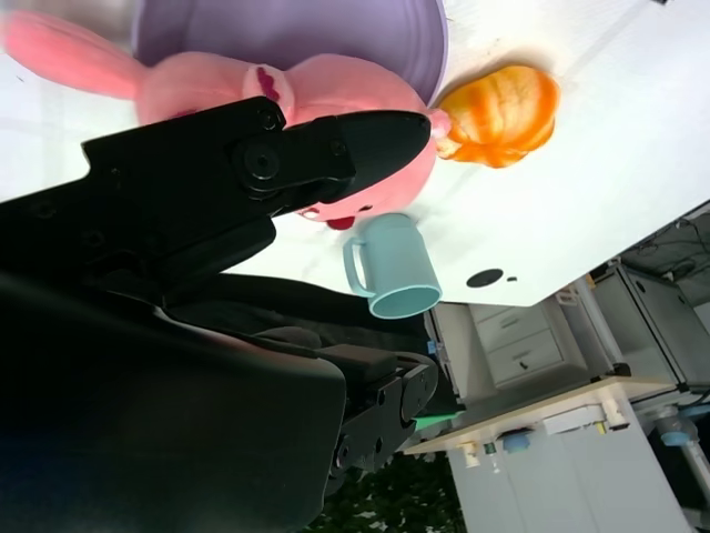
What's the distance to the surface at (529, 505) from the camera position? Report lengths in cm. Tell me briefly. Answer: The distance from the camera to the surface at (529, 505) is 227.9 cm.
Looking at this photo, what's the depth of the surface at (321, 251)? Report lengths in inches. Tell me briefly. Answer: Relative to the camera, the surface at (321, 251) sits at a depth of 20.3 in.
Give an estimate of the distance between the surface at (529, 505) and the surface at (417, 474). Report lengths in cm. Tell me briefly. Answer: The Euclidean distance from the surface at (529, 505) to the surface at (417, 474) measures 276.1 cm.
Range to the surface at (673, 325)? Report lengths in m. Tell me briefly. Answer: Relative to the camera, the surface at (673, 325) sits at a depth of 2.271 m.
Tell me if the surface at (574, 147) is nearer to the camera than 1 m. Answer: Yes
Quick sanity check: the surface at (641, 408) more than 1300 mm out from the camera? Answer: Yes
